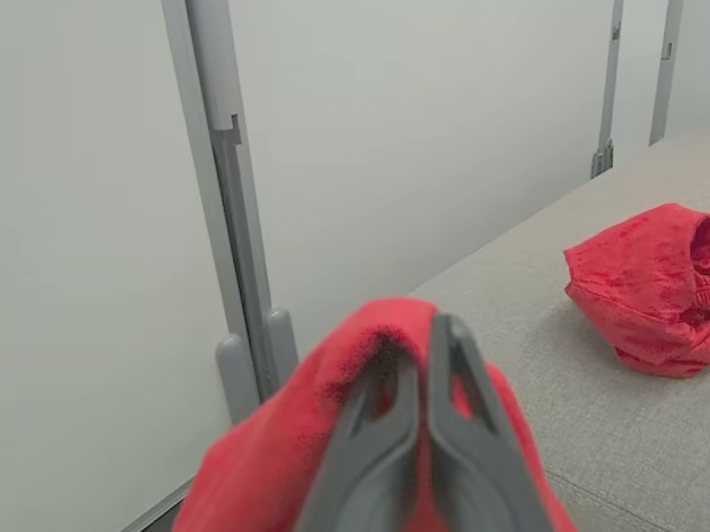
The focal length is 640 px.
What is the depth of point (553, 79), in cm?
130.2
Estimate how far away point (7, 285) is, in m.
0.564
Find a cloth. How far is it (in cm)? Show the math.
Location: (659, 269)
Edges: (612, 345), (704, 213)
Apparent size = √((704 - 612)² + (345 - 213)²) = 161 px
Actual size ≈ 11.4 cm
Depth = focal length · actual size / apparent size = 640 · 11.4 / 161 = 45.3 cm
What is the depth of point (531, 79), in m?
1.230
